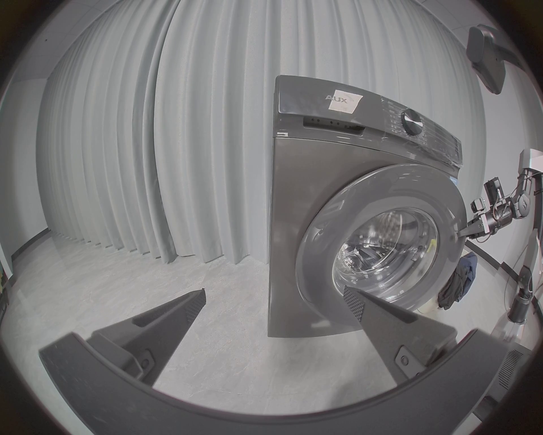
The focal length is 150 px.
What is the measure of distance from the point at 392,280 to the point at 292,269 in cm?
35.9

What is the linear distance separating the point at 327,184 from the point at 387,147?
154 millimetres

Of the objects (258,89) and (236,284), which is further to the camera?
(236,284)

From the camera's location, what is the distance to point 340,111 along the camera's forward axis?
0.212 metres

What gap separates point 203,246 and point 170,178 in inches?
18.84

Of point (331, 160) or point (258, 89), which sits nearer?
point (331, 160)

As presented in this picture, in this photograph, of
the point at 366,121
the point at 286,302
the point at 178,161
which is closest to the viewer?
the point at 366,121

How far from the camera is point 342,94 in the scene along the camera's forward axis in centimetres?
20.4

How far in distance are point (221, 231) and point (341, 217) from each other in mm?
789

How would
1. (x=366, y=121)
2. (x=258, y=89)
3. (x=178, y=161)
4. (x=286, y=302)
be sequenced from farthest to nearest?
1. (x=178, y=161)
2. (x=258, y=89)
3. (x=286, y=302)
4. (x=366, y=121)

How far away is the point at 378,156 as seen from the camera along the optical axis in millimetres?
246

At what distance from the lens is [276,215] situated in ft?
0.993

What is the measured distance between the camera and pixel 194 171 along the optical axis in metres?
0.739

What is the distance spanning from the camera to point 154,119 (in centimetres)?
60.8

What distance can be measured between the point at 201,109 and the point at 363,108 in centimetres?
79.3

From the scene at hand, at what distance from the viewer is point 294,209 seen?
0.978 feet

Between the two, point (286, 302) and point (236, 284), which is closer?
point (286, 302)

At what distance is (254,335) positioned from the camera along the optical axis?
529 mm

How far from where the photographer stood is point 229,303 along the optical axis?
677 mm

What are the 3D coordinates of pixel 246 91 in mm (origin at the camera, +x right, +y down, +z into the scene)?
(-130, -661, 624)

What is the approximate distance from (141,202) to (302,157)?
101.0 cm

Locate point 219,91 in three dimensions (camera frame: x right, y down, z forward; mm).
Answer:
(-263, -634, 583)

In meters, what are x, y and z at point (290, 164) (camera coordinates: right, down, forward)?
(0.036, -0.096, 0.263)
